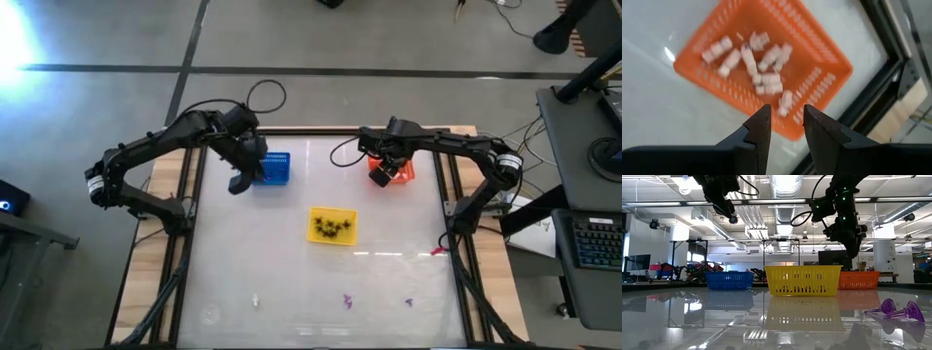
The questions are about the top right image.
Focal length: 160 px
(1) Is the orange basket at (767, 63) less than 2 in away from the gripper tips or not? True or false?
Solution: False.
